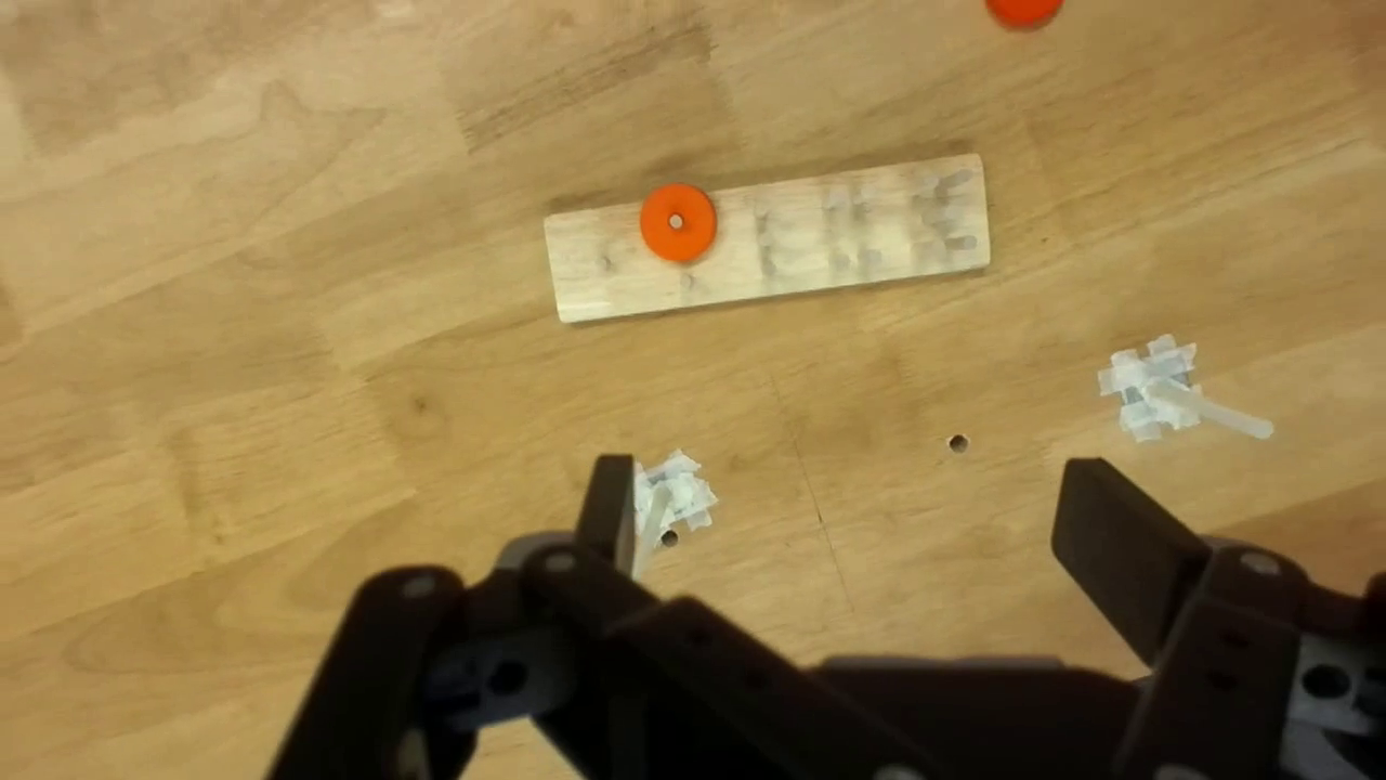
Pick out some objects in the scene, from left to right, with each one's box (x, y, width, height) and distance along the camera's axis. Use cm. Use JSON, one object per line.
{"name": "wooden block", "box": [545, 154, 445, 169], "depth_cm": 38.8}
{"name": "white tape", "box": [635, 451, 83, 85], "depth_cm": 41.9}
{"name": "orange ring", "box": [640, 183, 77, 80], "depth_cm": 38.9}
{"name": "white plastic peg", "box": [1143, 379, 131, 61], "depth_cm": 40.0}

